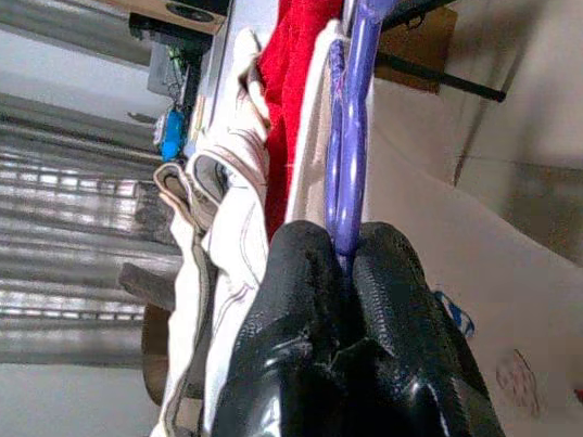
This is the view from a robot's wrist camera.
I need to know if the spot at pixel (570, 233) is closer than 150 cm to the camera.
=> Yes
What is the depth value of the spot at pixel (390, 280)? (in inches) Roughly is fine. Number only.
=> 3
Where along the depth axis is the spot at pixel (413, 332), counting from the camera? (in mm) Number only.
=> 62
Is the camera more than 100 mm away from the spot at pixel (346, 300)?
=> No
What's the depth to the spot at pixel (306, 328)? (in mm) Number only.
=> 61
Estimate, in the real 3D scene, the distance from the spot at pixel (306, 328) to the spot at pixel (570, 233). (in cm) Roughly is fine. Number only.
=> 104
